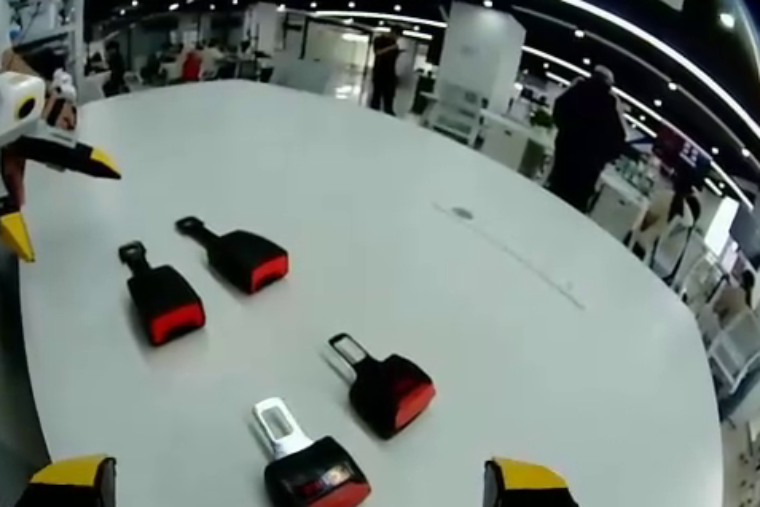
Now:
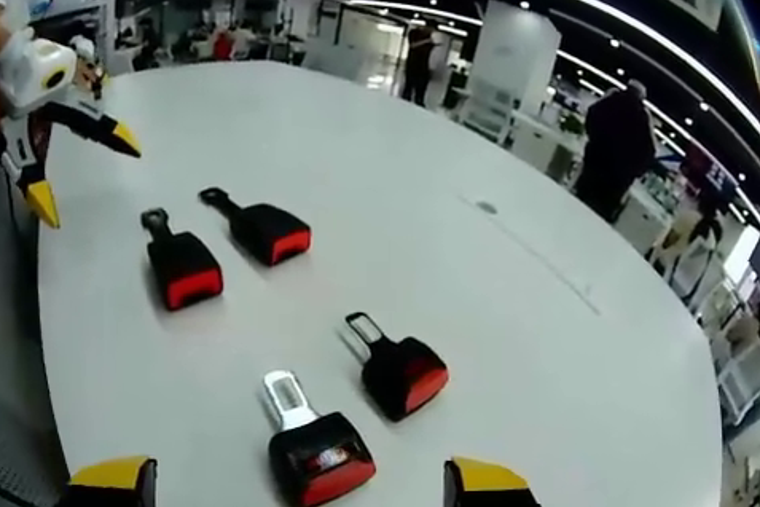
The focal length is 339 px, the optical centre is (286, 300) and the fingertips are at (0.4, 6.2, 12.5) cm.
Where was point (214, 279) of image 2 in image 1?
[196, 313]
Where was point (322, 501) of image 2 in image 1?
out of view
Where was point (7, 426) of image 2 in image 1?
[4, 471]
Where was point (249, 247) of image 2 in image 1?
[228, 276]
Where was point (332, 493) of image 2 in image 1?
out of view
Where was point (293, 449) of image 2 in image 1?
[287, 476]
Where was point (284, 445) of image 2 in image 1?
[278, 473]
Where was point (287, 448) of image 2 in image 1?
[282, 476]
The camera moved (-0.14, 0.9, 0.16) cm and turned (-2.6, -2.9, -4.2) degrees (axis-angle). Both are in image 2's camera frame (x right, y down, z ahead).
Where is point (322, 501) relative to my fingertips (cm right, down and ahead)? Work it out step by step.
In image 1: out of view, so can't triangulate
Estimated depth ≈ 16.9 cm
Right of the camera ≈ 2.1 cm
Down from the camera ≈ 11.5 cm
Offset = (right, down, depth) − fingertips = (2.1, 11.5, 16.9) − (0.4, 6.2, 12.5) = (1.7, 5.3, 4.4) cm
Between the fingers? no
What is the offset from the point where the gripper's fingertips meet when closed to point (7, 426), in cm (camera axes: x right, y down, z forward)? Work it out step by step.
In image 1: (4, 471)
Lens distortion: too large to triangulate
Estimated depth ≈ 15.6 cm
Right of the camera ≈ -18.5 cm
Down from the camera ≈ 8.3 cm
Offset = (right, down, depth) − fingertips = (-18.5, 8.3, 15.6) − (0.4, 6.2, 12.5) = (-18.9, 2.1, 3.1) cm
Between the fingers? no
